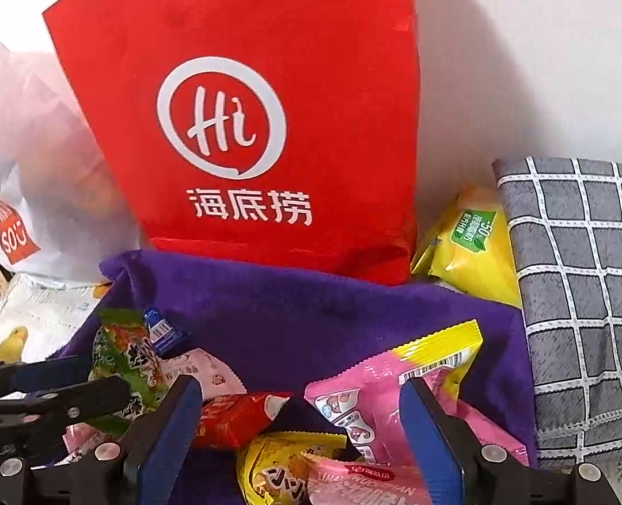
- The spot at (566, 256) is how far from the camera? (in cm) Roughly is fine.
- approx. 20 cm
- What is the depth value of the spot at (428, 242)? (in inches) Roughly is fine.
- approx. 10 in
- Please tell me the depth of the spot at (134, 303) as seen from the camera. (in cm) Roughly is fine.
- approx. 28 cm
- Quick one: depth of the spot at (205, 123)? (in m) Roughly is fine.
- approx. 0.20 m
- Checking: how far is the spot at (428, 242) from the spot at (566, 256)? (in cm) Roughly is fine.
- approx. 11 cm
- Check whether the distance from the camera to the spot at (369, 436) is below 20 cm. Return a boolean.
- true
